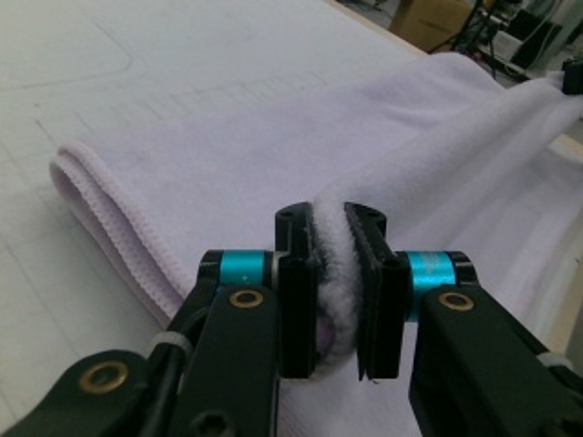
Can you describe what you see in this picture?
A black gripper with shiny blue bands is pinching a pale lilac towel that lies folded on a whitish table with faint lines drawn on it.
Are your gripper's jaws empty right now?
No, they're holding fabric.
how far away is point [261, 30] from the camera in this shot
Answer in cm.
37
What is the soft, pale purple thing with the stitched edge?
A towel
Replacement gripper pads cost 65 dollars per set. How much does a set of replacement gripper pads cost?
65 dollars
